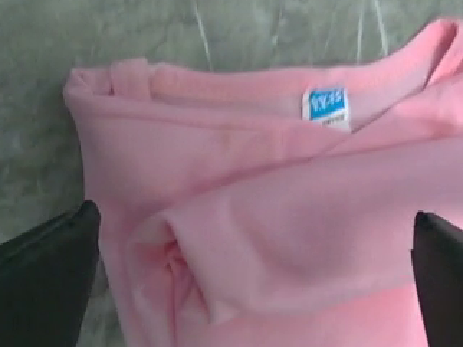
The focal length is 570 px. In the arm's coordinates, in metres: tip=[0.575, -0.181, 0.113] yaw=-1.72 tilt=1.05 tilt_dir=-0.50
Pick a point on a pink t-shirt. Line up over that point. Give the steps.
Pink t-shirt: pixel (322, 239)
Spot straight below the gripper: (197, 216)
Offset right in the picture ≈ 0.042 m
Offset up in the picture ≈ -0.009 m
Picture right, in the arm's axes = (cos(yaw), sin(yaw)) = (cos(-1.72), sin(-1.72)) = (-0.149, -0.989)
Picture up, in the arm's axes = (-sin(yaw), cos(yaw)) = (0.989, -0.149)
Move = offset right × picture right + offset up × picture up = 0.042 × (-0.149, -0.989) + (-0.009) × (0.989, -0.149) = (-0.015, -0.040) m
Target = tip + move = (0.575, -0.181) + (-0.015, -0.040) = (0.560, -0.221) m
Length of the move = √((-0.015)² + (-0.040)²) = 0.043 m
Lined up already (within 0.02 m)? 0.043 ≥ 0.02, so no
